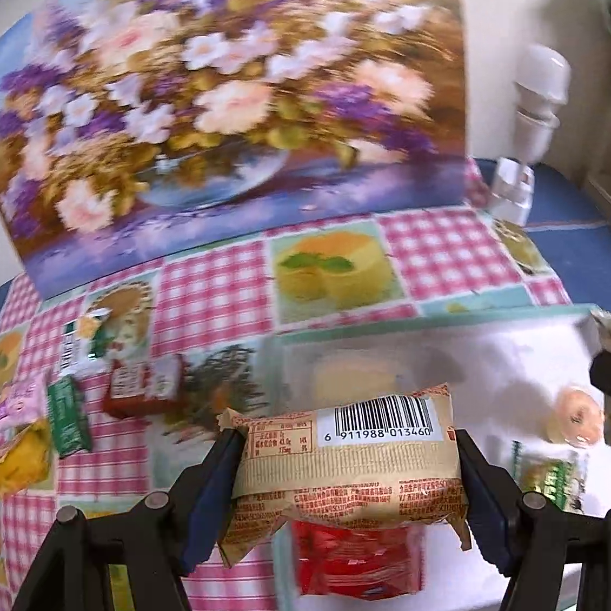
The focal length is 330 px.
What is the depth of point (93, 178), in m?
0.26
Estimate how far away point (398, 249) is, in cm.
32.8
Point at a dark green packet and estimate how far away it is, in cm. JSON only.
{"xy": [71, 436], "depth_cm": 21.7}
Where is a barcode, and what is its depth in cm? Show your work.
Position in the image: (390, 411)
Opposite edges: (334, 417), (429, 414)
Size in the image = √((429 − 334)² + (417 − 414)²) = 95 px
Physical size ≈ 3.1 cm
Distance from the camera = focal length × physical size / size in the image = 330 × 3.1 / 95 = 10.8 cm
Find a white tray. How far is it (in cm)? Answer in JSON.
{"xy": [506, 365], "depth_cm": 25.5}
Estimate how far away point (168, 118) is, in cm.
24.0
